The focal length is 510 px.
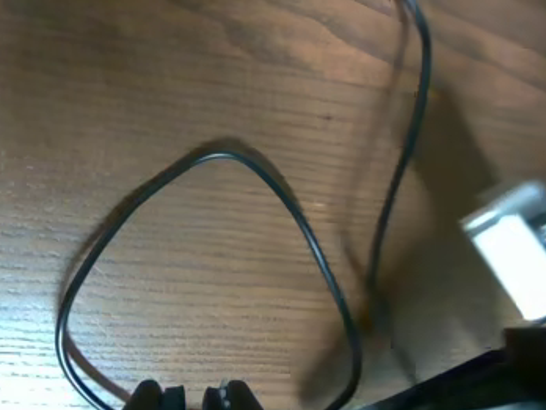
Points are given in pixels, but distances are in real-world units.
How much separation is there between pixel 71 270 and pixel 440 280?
0.560ft

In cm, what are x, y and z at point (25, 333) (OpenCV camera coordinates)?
(-8.8, 4.6, 16.8)

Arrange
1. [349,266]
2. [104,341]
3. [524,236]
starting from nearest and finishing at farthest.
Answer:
1. [524,236]
2. [104,341]
3. [349,266]

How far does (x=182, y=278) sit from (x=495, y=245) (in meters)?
0.106

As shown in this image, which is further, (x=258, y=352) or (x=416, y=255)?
(x=416, y=255)

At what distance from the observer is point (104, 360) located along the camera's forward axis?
7.19 inches

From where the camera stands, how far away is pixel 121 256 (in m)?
0.182

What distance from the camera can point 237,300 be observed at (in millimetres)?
206

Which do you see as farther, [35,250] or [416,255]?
[416,255]

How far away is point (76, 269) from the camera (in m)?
0.175

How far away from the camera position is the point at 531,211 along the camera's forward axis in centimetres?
15.9

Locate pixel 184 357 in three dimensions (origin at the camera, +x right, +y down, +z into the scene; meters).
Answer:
(-0.035, 0.061, 0.198)

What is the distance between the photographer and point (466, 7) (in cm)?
24.5

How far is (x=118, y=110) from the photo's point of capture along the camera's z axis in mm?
177

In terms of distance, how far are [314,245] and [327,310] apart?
0.030 metres

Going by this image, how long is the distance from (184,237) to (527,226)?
0.368 ft

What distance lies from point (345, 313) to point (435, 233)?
0.058 meters

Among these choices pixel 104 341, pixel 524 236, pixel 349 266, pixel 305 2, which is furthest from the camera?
pixel 349 266

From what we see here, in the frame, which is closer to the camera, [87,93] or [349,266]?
[87,93]

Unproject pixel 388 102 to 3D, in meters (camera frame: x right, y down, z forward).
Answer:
(0.048, -0.043, 0.231)

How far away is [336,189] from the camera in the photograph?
223 mm

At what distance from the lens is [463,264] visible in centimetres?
26.1

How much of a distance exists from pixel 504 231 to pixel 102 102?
0.135m
